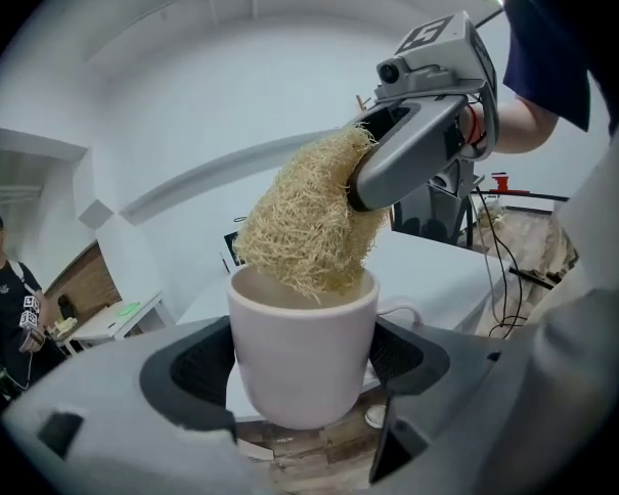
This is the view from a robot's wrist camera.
**Question:** The spot at pixel (196, 300) vs the straw-coloured loofah scrubber at (309, 221), which is nearer the lens?
1: the straw-coloured loofah scrubber at (309, 221)
2: the spot at pixel (196, 300)
**Answer:** 1

**Question:** How far is the straw-coloured loofah scrubber at (309, 221) located from the spot at pixel (237, 145)?
1: 314.6 centimeters
2: 115.2 centimeters
3: 190.4 centimeters
4: 69.7 centimeters
**Answer:** 2

**Question:** The spot at pixel (237, 145) is how far from the camera?
1: 374.1 centimeters
2: 85.6 centimeters
3: 179.0 centimeters
**Answer:** 2

**Question:** Which has more distance from the camera: the spot at pixel (380, 131) or the spot at pixel (417, 264)?
1: the spot at pixel (417, 264)
2: the spot at pixel (380, 131)
**Answer:** 1

**Question:** From where the camera is, is the spot at pixel (246, 129) the more distant one compared to the spot at pixel (385, 240)?
1: No
2: Yes
**Answer:** 2

**Question:** how far the spot at pixel (196, 300) from the spot at pixel (273, 152)
1: 50.7 centimeters
2: 23.5 centimeters
3: 109.4 centimeters
**Answer:** 3

**Question:** Could you tell me how far apart the spot at pixel (385, 240) and the spot at pixel (380, 131) really are?
1: 111.1 centimeters
2: 59.3 centimeters
**Answer:** 2

